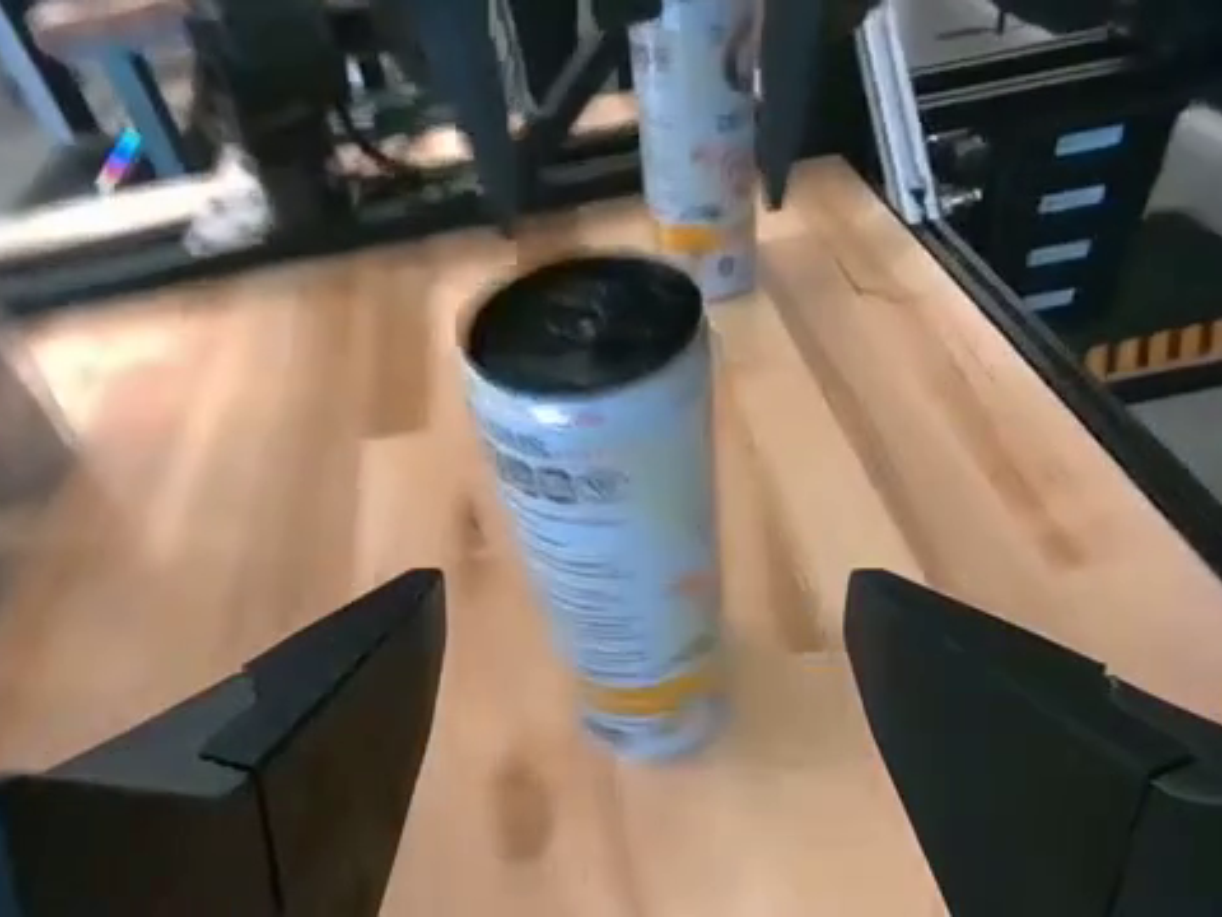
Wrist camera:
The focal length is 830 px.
### Do you know how wide the can seen at (586, 340) is (mm)?
47

### How far does the can seen at (586, 340) lie from the point of view of this shot (mm)?
172

